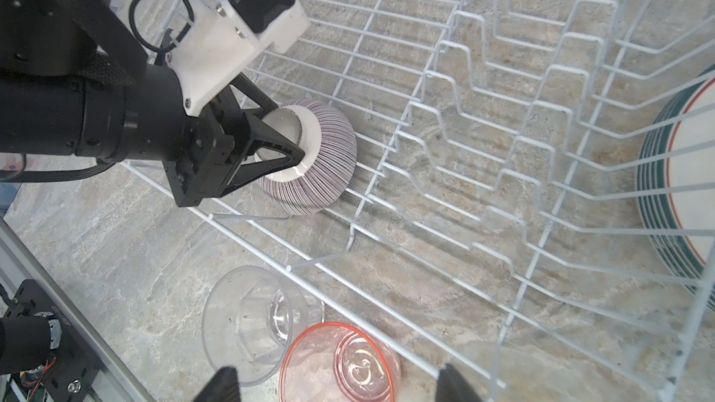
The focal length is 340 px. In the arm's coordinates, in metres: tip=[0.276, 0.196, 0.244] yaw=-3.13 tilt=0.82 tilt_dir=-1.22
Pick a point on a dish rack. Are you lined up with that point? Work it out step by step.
Dish rack: pixel (499, 48)
Spot straight below the gripper: (417, 331)
Offset right in the picture ≈ 0.095 m
Offset up in the picture ≈ 0.244 m
Picture right, in the arm's axes = (cos(yaw), sin(yaw)) = (cos(-3.13), sin(-3.13)) = (-1.000, -0.012)
Picture up, in the arm's axes = (-sin(yaw), cos(yaw)) = (0.012, -1.000)
Move = offset right · picture right + offset up · picture up = 0.095 · (-1.000, -0.012) + 0.244 · (0.012, -1.000) = (-0.092, -0.245) m
New position = tip + move = (0.276, 0.196) + (-0.092, -0.245) = (0.184, -0.049) m
Distance to move = √((-0.092)² + (-0.245)²) = 0.262 m
Lined up (within 0.02 m)? 0.262 ≥ 0.02, so no
